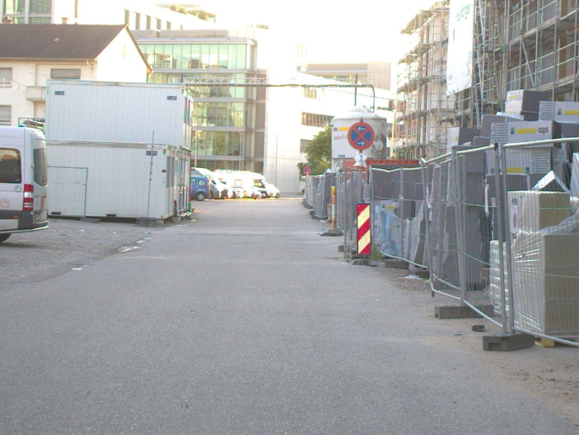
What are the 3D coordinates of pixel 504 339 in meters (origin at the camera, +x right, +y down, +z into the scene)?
(2.06, 1.17, 14.47)

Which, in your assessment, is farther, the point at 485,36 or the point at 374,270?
the point at 485,36

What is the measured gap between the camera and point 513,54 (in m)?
60.8

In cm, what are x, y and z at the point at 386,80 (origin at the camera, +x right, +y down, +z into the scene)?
(480, -671, 7437)

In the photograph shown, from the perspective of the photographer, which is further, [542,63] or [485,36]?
[485,36]

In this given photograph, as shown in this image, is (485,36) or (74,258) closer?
(74,258)

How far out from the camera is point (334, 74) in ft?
245

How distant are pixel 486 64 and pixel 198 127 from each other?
1286 centimetres

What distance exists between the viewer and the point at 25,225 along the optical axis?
33.2 meters

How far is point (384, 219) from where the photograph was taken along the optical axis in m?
34.3

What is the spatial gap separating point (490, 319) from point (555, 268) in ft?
9.72

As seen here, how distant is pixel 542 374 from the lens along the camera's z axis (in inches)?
500

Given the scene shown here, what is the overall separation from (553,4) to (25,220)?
2220 centimetres

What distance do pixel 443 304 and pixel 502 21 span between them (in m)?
39.5

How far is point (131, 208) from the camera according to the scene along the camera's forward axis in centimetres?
5662

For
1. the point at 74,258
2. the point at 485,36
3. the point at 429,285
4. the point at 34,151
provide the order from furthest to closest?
the point at 485,36
the point at 34,151
the point at 74,258
the point at 429,285

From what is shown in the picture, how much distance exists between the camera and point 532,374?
12.7 meters

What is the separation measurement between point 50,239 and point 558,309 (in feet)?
72.9

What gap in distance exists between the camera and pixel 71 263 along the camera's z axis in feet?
91.6

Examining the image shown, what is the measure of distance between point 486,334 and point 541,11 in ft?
141

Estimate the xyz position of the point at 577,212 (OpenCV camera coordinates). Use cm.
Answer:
(288, -5, 1498)

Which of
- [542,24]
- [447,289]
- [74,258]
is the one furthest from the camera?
[542,24]

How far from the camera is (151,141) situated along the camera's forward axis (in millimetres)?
56517
